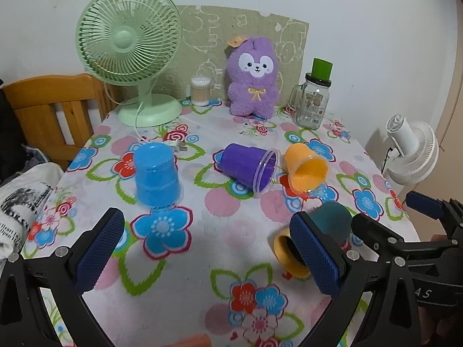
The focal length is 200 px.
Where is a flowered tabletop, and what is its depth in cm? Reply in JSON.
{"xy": [191, 276], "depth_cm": 20.1}
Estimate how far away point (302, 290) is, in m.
0.18
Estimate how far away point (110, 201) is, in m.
0.28
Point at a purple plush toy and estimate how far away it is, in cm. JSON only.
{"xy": [254, 77], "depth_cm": 46.2}
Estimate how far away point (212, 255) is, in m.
0.23
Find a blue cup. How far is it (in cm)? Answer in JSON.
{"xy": [156, 176], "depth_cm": 24.4}
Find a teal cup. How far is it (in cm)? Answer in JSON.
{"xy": [332, 221], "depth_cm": 20.1}
